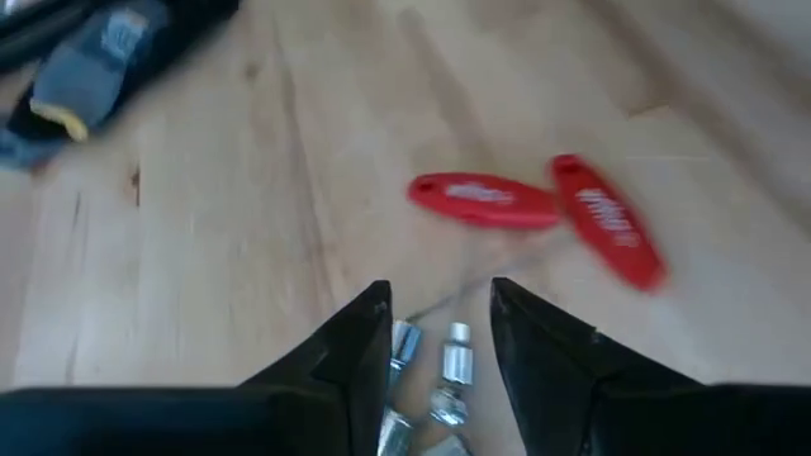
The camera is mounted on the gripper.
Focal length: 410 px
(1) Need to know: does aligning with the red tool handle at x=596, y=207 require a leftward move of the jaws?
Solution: No
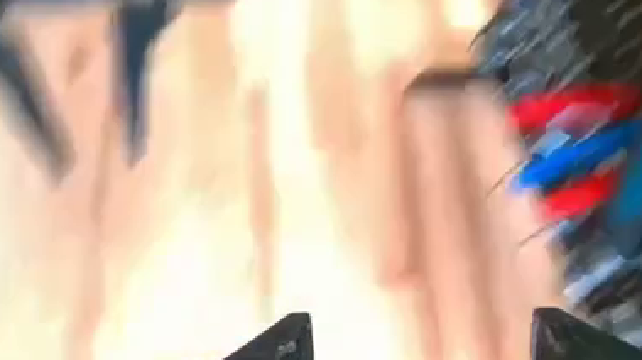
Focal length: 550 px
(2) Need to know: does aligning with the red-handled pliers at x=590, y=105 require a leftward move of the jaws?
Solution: No
